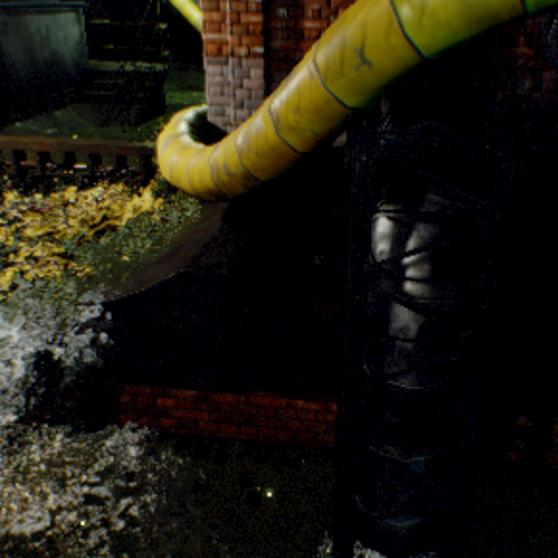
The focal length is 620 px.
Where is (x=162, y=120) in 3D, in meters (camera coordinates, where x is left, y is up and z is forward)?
(2.11, 2.90, 11.76)

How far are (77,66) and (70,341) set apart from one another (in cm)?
818

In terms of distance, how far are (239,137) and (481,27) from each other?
1.69 m

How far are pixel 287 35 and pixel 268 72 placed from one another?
371mm

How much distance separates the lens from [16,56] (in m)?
9.75

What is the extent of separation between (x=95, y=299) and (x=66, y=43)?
7.98 m

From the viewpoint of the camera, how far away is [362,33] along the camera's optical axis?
9.21ft

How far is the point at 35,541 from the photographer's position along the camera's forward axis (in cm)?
623

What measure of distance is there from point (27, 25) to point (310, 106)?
841 cm

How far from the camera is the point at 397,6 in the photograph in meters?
2.66

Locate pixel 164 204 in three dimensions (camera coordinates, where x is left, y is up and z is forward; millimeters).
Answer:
(1237, 797, 6960)

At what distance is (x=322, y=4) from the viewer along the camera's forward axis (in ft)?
18.6

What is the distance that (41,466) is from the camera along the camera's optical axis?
228 inches

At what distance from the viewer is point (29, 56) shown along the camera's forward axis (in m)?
10.1

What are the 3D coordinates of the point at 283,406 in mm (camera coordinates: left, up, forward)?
(-50, -1006, 4754)

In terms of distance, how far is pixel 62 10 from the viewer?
10.9 metres

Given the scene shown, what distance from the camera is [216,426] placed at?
4957 millimetres
